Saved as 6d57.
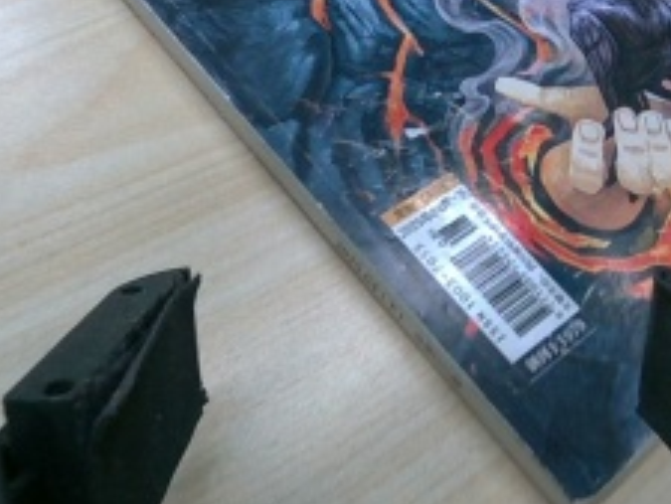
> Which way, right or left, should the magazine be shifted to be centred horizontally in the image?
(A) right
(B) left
B
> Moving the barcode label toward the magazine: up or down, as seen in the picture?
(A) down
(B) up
B
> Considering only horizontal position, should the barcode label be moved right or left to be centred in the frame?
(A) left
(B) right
A
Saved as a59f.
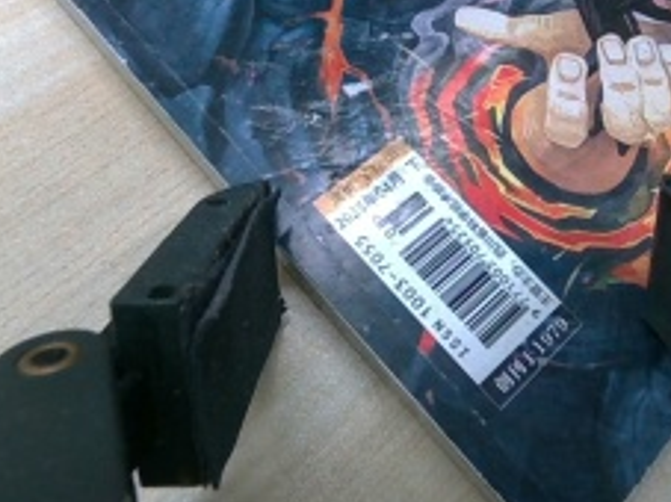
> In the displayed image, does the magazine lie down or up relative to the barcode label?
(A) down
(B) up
B
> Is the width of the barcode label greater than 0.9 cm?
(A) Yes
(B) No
A
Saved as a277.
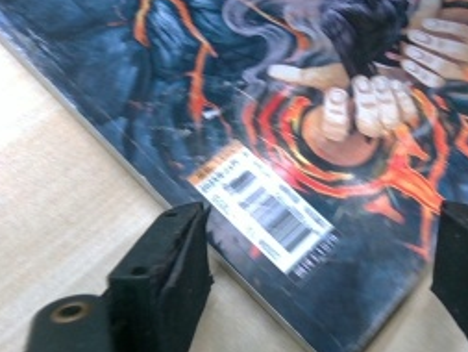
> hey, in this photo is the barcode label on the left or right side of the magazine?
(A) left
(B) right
A
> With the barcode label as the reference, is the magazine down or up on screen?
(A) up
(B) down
A
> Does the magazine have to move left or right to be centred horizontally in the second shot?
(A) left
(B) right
A
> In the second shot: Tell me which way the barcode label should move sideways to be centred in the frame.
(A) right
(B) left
B
